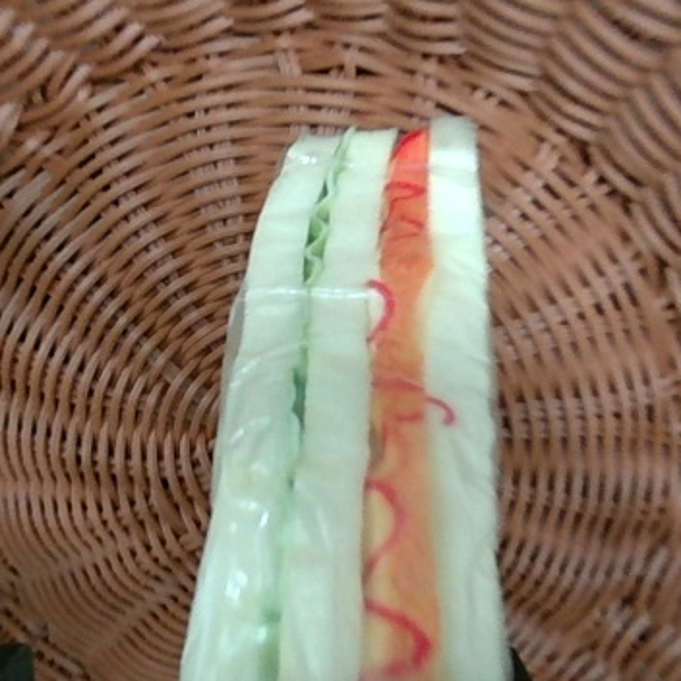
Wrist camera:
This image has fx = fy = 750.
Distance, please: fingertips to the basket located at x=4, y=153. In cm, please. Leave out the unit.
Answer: 14.8
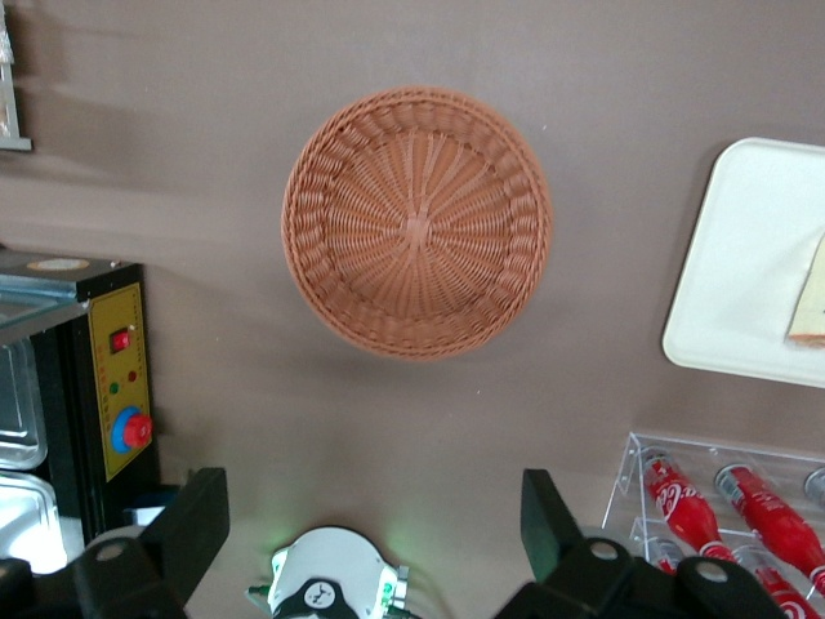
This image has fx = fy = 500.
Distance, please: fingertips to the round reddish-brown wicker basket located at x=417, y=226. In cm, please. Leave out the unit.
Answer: 45.0
